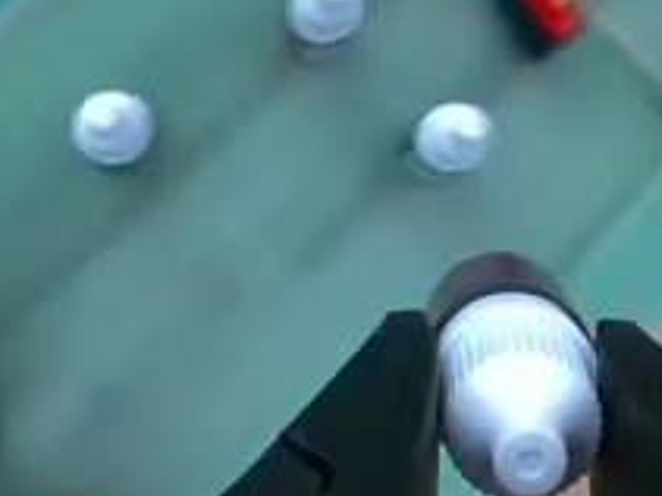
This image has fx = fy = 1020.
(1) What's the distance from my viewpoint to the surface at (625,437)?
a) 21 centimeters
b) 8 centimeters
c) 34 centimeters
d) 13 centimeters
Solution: b)
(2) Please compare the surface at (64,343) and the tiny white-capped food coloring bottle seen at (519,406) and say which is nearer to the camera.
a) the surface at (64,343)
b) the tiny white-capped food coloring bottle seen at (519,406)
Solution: b)
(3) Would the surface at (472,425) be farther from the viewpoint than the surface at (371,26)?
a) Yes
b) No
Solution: b)
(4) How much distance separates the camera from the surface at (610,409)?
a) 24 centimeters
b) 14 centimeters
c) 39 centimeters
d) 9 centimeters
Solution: d)
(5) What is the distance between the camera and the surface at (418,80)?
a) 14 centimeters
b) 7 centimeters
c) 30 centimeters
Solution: c)
